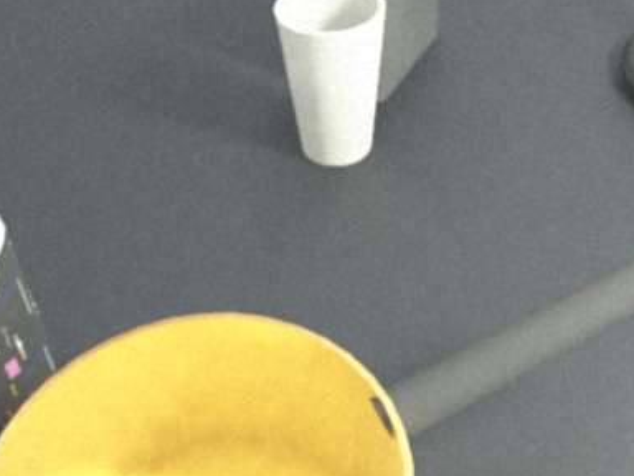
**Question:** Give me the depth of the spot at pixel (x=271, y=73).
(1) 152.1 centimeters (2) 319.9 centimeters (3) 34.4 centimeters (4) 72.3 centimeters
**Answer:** 4

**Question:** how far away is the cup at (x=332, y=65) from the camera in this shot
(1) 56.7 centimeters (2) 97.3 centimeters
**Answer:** 1

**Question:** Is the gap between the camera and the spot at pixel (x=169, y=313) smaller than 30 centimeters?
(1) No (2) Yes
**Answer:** 1

